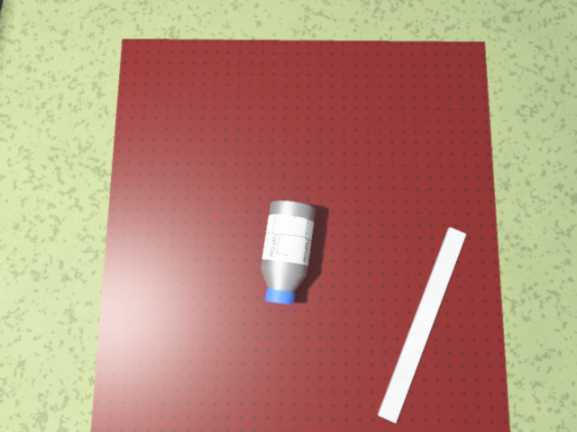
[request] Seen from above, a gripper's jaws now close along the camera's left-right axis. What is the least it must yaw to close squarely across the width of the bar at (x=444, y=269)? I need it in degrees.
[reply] 25°
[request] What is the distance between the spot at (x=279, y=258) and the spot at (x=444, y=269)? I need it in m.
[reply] 0.188 meters
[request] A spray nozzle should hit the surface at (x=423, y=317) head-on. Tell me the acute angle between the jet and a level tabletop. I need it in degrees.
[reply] 90°
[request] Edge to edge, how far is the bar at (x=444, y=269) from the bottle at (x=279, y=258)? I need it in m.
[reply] 0.129 meters
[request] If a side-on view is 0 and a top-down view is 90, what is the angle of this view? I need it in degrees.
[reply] 80°
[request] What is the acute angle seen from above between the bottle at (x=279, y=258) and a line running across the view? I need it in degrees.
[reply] 82°
